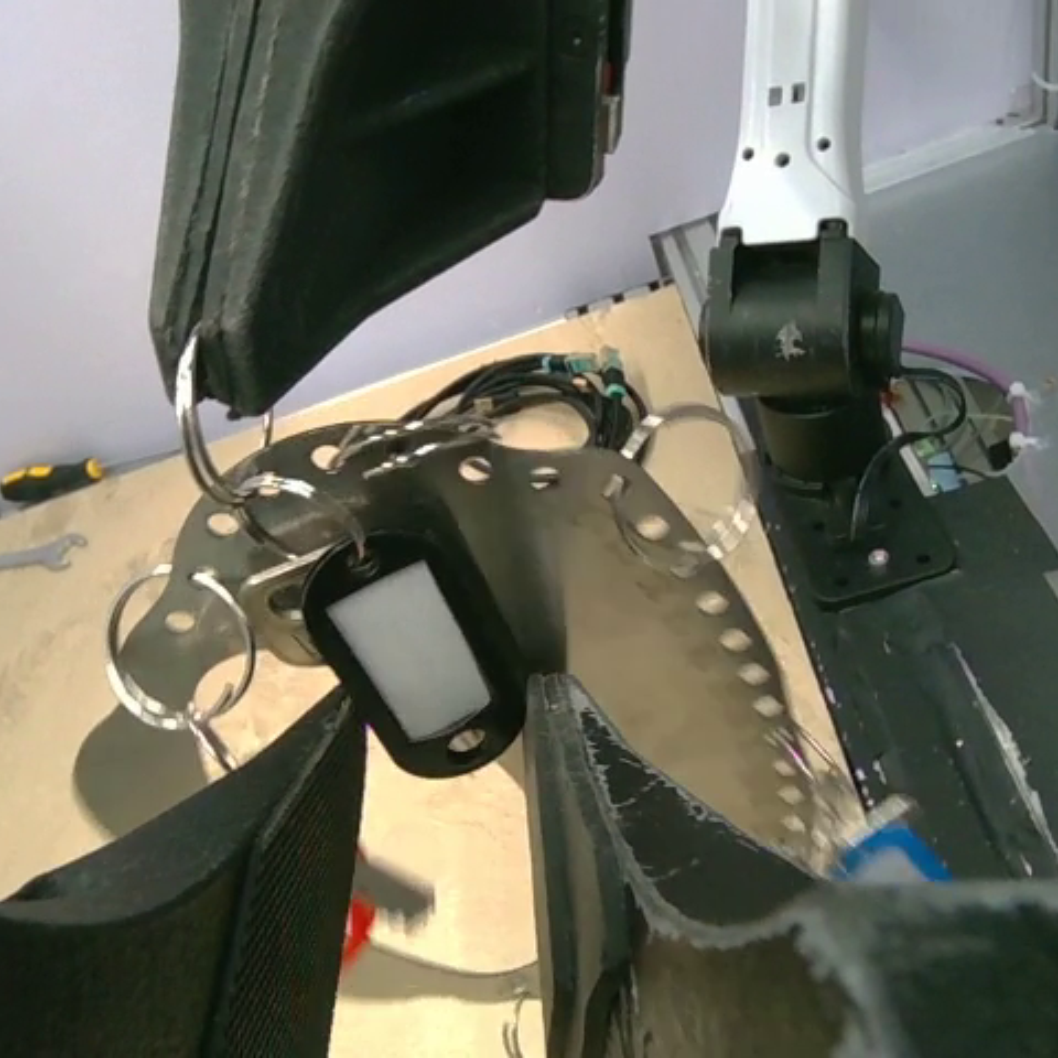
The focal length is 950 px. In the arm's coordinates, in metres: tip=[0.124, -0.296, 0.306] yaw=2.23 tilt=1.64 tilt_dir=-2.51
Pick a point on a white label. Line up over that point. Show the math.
White label: at (408, 649)
Where the gripper would land: (457, 692)
Error right in the image ≈ 0.001 m
Error up in the image ≈ -0.005 m (as if seen from straight overhead; perspective puts the point's pixel above the landing spot)
Image right, in the arm's axes = (cos(yaw), sin(yaw)) = (cos(2.23), sin(2.23)) = (-0.612, 0.790)
Image up, in the arm's axes = (-sin(yaw), cos(yaw)) = (-0.790, -0.612)
Move = error right × image right + error up × image up = 0.001 × (-0.612, 0.790) + (-0.005) × (-0.790, -0.612) = (0.003, 0.004) m
Target = tip + move = (0.124, -0.296) + (0.003, 0.004) = (0.127, -0.292) m
Distance to move = √(0.003² + 0.004²) = 0.005 m
Lined up before the move (within 0.02 m)? 0.005 < 0.02, so yes
